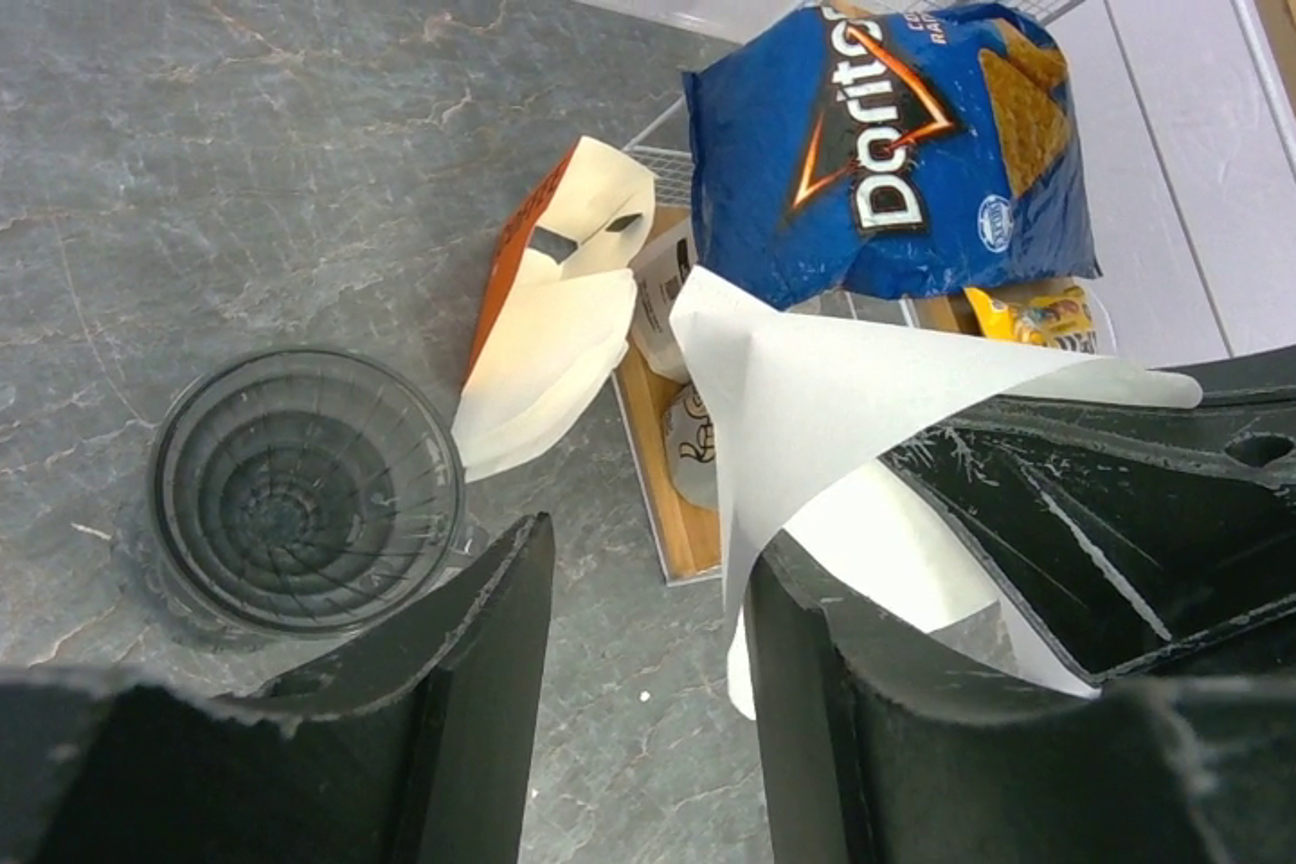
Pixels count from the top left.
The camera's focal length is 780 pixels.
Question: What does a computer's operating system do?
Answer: It manages the computer's hardware and lets other programs run on it.

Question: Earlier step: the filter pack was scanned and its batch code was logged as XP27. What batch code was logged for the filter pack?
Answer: XP27

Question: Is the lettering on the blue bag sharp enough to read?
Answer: Yes, the large lettering on the blue bag is clear enough to read.

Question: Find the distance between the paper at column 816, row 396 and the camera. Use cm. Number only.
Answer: 12.3

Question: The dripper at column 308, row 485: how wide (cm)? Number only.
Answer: 10.4

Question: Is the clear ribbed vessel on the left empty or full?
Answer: The clear ribbed vessel is empty.

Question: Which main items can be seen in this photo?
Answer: In view are a clear ribbed vessel, an orange pack with cream paper, a white paper sheet, a blue Doritos bag, a small yellow packet, a basket and dark gripper fingers.

